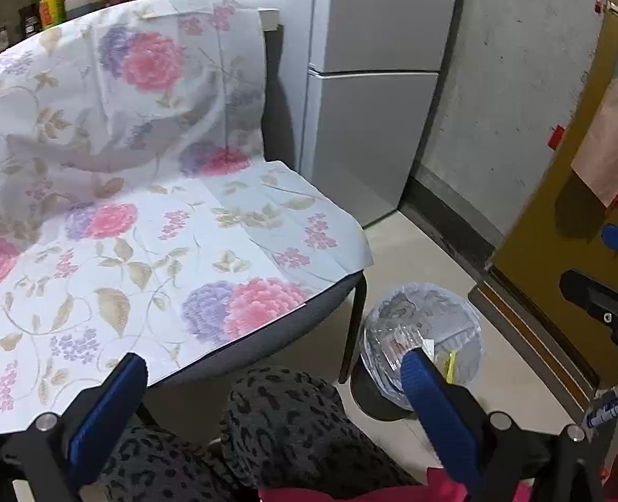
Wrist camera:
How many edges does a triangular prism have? A triangular prism has nine edges.
Tell me the distance from the viewpoint to the floral sheet at pixel [95, 170]. Measure in inches. Estimated at 17.5 inches.
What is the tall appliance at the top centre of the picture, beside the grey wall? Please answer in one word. Refrigerator
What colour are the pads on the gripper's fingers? Dark blue
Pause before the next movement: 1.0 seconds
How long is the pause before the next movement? 1.0 seconds
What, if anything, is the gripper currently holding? Nothing
